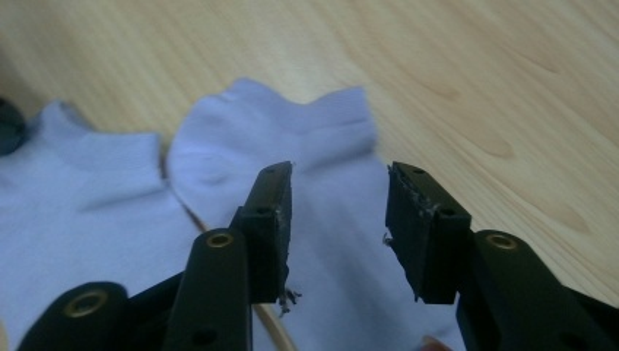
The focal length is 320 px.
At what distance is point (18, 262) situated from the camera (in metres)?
0.133

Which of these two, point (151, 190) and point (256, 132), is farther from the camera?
point (256, 132)

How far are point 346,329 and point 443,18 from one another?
0.594 feet

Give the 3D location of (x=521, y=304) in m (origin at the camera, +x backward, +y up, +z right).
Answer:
(-0.052, -0.021, 0.035)

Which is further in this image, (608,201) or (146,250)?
(608,201)

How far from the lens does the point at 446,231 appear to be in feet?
0.239

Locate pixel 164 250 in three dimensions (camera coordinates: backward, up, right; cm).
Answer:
(-13.7, -3.3, -6.3)

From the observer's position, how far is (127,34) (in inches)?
6.74

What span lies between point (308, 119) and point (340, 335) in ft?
0.336

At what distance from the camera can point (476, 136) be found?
6.62 inches

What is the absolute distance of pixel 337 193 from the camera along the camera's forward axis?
15.4 centimetres

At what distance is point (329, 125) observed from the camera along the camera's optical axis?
16.3 cm

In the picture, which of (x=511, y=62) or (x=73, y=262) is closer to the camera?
(x=73, y=262)

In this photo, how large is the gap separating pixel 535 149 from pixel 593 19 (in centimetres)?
10.5

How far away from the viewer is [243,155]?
0.155 m

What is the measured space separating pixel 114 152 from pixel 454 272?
0.463 feet

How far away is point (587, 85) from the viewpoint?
18.3cm

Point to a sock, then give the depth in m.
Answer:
[329,182], 0.155 m
